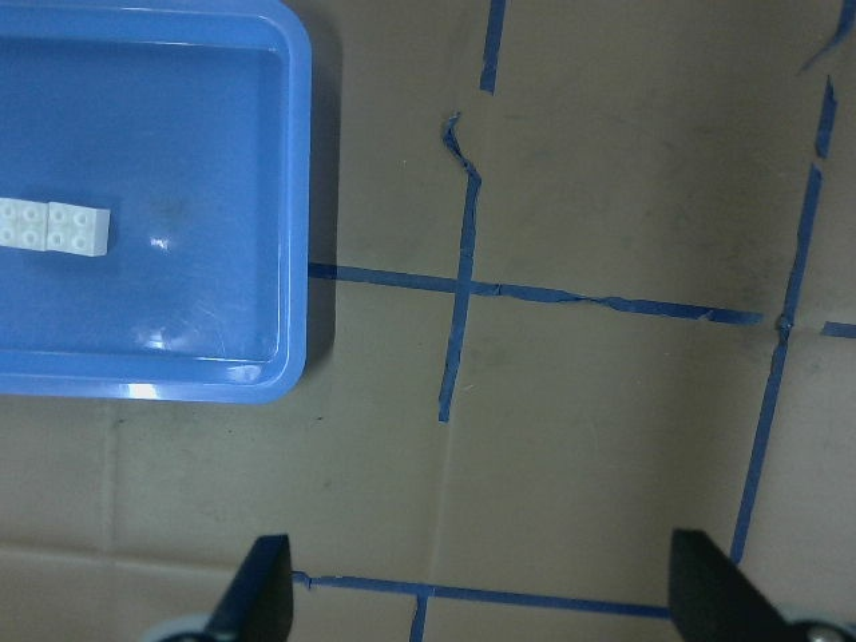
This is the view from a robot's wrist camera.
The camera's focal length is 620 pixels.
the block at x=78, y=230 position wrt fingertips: Left 0.25m, up 0.09m, forward 0.27m.
